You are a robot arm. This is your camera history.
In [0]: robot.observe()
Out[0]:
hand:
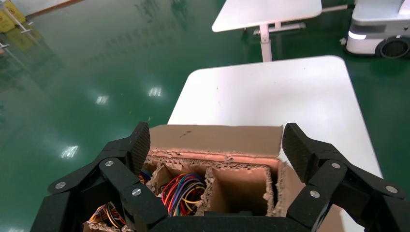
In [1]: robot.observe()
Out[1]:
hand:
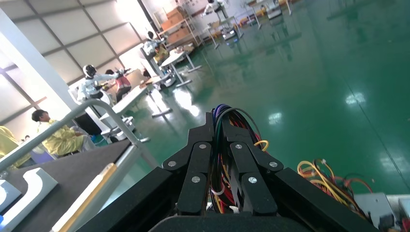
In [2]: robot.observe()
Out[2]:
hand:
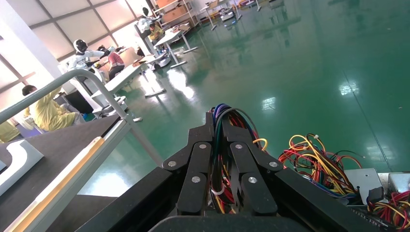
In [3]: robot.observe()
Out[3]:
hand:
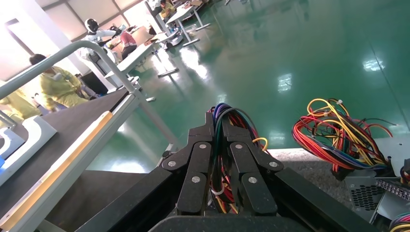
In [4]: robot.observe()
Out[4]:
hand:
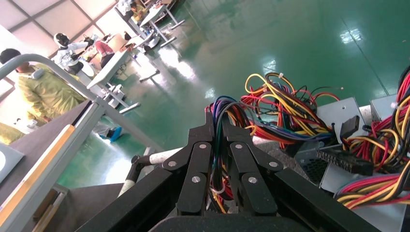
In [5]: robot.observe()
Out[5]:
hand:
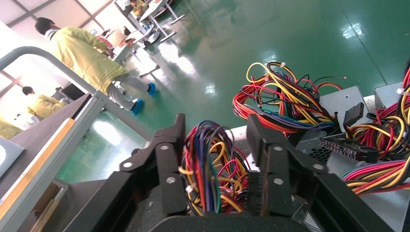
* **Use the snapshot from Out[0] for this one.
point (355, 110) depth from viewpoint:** 57cm
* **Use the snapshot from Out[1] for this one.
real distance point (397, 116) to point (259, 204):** 226cm
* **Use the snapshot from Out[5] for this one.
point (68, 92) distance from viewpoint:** 469cm
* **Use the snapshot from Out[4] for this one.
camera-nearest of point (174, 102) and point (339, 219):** Point (339, 219)
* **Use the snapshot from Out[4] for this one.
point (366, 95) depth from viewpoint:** 143cm
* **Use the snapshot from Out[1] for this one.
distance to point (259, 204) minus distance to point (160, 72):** -581cm
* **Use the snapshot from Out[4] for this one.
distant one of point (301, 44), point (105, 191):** Point (301, 44)
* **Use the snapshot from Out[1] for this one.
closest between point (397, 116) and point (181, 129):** Point (397, 116)
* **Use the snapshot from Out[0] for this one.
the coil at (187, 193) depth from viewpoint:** 26cm
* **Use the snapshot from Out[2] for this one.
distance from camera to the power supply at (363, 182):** 33cm
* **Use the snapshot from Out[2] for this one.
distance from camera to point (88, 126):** 93cm
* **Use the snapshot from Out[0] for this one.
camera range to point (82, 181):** 10cm
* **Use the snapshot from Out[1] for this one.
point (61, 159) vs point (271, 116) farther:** Point (271, 116)
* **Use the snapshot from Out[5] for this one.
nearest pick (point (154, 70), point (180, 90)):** Point (180, 90)
